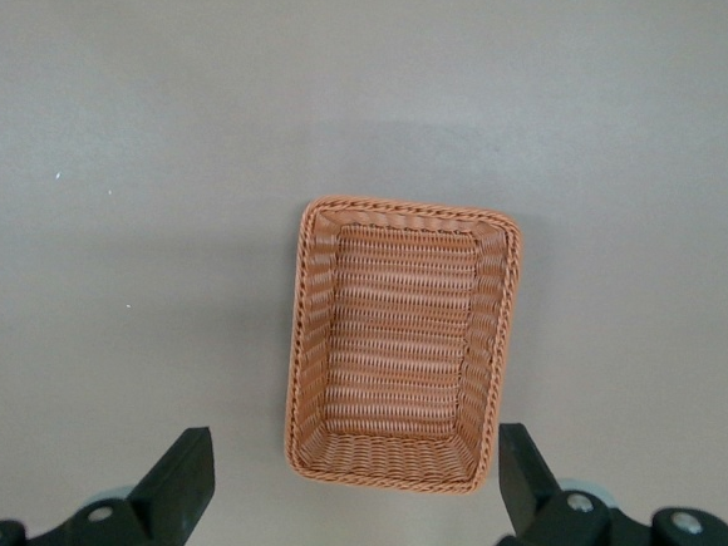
how far sideways is the basket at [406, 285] from the tool tip
Report lengths in inches. Positive means right.
1.4
How far is it, along the gripper's heading, from the fingertips to the basket? Report lengths in inches.
17.1
